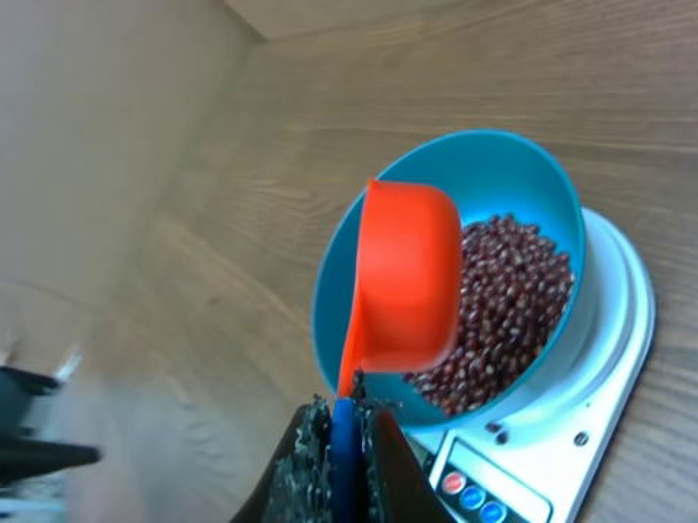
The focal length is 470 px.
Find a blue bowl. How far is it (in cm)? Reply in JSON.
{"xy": [500, 176], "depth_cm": 28.0}
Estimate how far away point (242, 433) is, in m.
0.46
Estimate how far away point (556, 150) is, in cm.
35.0
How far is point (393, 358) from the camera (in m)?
0.14
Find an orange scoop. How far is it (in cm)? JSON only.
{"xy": [407, 288], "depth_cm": 13.1}
